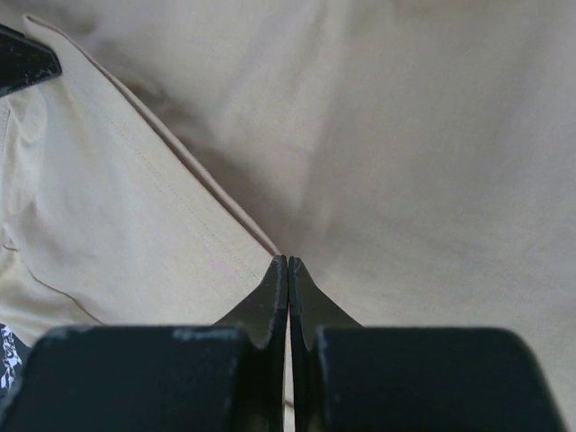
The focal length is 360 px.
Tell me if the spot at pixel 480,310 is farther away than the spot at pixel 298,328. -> Yes
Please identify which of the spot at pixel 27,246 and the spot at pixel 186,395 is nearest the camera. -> Of the spot at pixel 27,246 and the spot at pixel 186,395, nearest the camera position is the spot at pixel 186,395.
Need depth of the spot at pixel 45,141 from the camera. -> The depth of the spot at pixel 45,141 is 22.7 cm.
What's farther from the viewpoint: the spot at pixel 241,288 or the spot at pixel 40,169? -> Of the pair the spot at pixel 241,288 and the spot at pixel 40,169, the one farther out is the spot at pixel 40,169.
